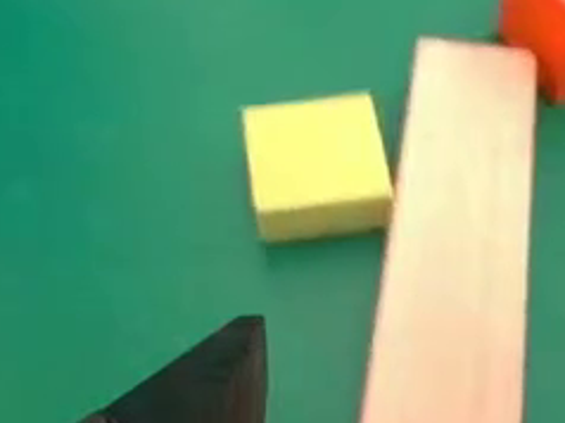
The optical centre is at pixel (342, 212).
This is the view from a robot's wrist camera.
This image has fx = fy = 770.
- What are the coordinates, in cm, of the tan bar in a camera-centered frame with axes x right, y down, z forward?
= [2.1, 1.8, 15.5]
